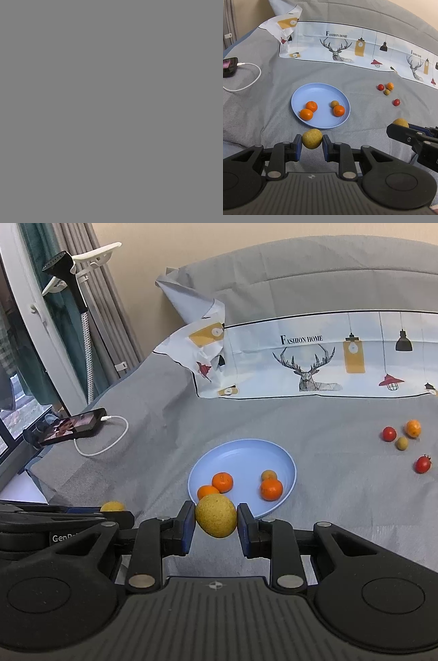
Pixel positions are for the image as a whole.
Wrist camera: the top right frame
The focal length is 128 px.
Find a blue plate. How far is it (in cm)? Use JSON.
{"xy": [299, 95], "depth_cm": 44.6}
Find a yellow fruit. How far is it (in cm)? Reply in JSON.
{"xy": [312, 138], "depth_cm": 13.5}
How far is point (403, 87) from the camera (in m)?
0.573
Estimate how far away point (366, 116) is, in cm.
42.8
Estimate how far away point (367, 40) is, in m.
0.653
